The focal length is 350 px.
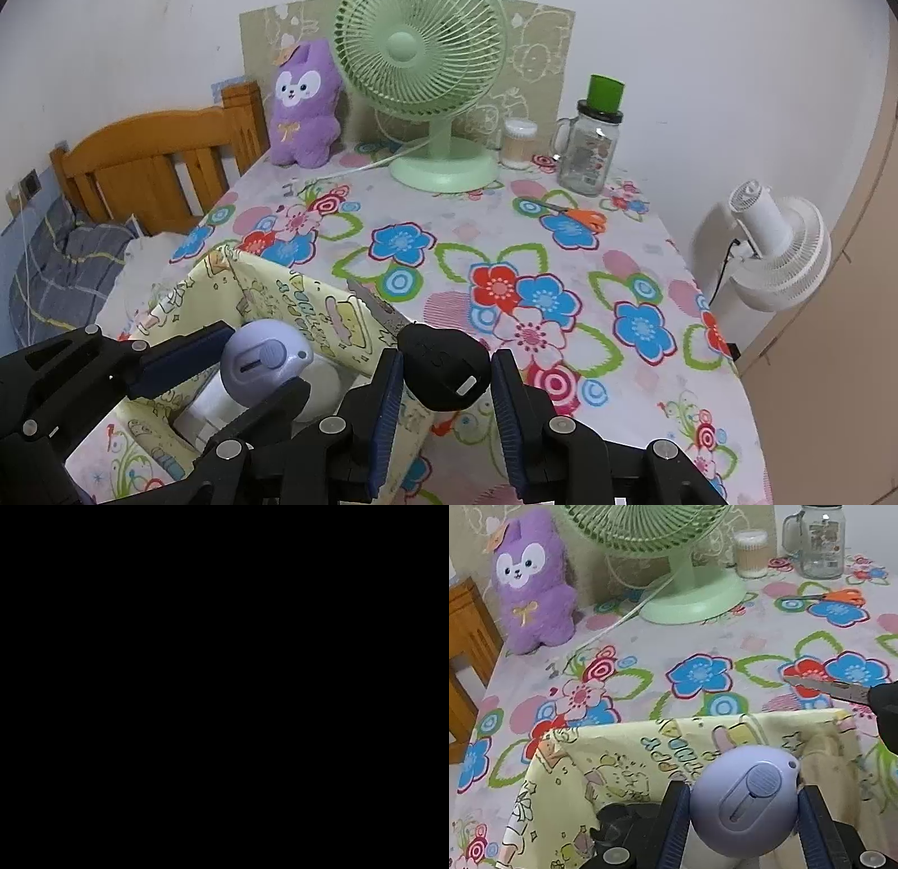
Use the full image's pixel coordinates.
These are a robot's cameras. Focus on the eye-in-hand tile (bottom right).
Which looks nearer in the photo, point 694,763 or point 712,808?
point 712,808

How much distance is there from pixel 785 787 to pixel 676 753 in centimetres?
10.5

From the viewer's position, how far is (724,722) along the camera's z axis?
19.6 cm

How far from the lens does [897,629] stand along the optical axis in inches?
14.77

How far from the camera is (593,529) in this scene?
1.251 ft

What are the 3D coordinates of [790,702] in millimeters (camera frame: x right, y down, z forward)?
(114, 15, 325)

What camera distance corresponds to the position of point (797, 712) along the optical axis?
0.613 ft

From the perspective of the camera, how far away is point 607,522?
36.7cm

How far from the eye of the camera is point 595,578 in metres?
0.592

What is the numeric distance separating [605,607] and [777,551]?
339mm

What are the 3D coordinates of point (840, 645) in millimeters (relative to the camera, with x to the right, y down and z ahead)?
(196, -51, 375)

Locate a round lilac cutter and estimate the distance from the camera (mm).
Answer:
[746, 802], 112 mm

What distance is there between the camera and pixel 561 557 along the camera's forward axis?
1.625 feet

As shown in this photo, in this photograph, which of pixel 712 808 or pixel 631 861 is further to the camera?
pixel 712 808

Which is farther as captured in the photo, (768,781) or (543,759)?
(543,759)

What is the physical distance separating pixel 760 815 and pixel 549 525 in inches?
20.94

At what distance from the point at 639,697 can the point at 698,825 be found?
10.89 inches

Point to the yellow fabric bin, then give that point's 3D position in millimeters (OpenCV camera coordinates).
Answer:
[580, 760], at (-64, 48, 225)

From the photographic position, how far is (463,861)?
0.266 metres
